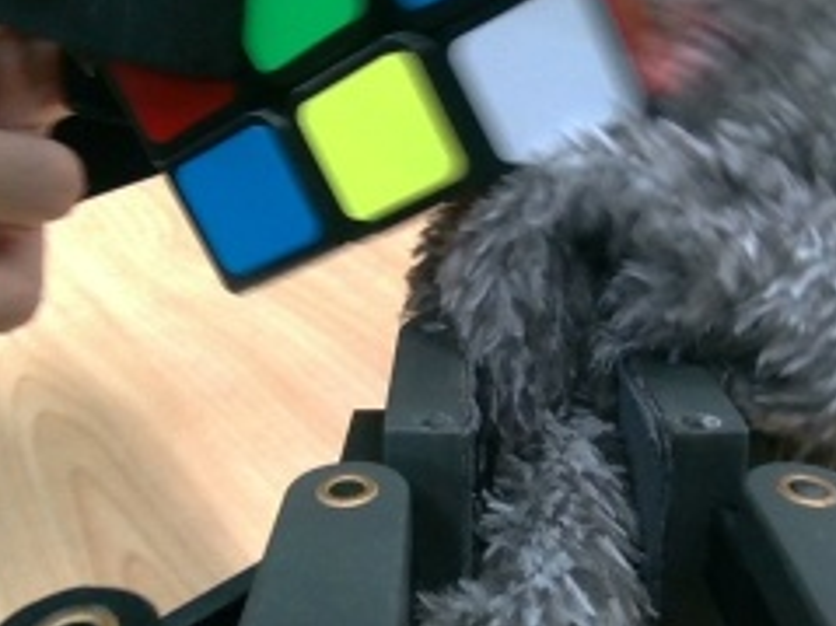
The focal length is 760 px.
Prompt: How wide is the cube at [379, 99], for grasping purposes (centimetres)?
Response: roughly 1.6 cm

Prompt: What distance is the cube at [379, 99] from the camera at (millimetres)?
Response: roughly 82 mm

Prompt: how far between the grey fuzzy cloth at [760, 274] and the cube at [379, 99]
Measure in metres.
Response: roughly 0.056 m

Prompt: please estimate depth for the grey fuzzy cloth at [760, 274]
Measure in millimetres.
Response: roughly 102 mm

